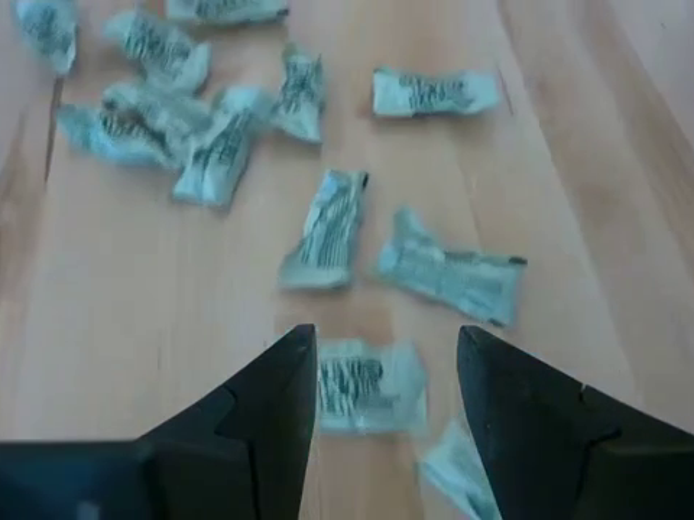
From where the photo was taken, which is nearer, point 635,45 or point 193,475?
point 193,475

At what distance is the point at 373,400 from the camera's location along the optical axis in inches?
6.23

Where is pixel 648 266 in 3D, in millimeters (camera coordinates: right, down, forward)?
(127, 3, 196)

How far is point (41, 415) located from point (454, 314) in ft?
0.48

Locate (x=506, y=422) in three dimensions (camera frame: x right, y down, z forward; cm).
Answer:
(2.8, 2.8, 8.0)

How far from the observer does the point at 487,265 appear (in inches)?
7.01

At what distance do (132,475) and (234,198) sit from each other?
0.540ft

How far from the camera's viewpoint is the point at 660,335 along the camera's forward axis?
0.18 m

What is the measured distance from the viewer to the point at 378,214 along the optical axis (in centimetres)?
19.4

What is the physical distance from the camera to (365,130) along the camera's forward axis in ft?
0.70

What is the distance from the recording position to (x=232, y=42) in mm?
229

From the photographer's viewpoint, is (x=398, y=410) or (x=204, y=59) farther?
(x=204, y=59)

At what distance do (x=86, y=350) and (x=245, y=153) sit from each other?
0.316 ft

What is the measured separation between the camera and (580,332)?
181 millimetres

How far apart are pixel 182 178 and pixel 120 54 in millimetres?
83

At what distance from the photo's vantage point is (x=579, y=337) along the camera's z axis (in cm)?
18.0

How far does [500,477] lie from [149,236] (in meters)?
0.15

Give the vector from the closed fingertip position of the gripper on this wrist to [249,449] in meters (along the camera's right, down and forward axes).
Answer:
(-0.022, 0.003, -0.053)

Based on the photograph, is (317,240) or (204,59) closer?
(317,240)

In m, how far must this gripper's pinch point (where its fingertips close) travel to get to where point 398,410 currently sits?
0.06

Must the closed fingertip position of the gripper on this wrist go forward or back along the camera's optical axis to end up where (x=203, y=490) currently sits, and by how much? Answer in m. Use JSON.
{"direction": "back", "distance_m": 0.067}

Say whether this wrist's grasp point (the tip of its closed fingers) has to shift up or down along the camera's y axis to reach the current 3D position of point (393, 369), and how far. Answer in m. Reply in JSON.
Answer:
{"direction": "down", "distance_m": 0.019}

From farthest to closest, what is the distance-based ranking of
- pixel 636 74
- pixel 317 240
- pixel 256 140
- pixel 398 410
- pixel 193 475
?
pixel 636 74 > pixel 256 140 > pixel 317 240 > pixel 398 410 > pixel 193 475

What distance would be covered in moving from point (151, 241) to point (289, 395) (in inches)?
5.05

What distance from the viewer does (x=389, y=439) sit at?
0.16 metres

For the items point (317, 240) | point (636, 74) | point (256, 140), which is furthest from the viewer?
point (636, 74)

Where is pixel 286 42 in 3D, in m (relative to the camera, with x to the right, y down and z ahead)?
(-0.030, -0.108, 0.232)
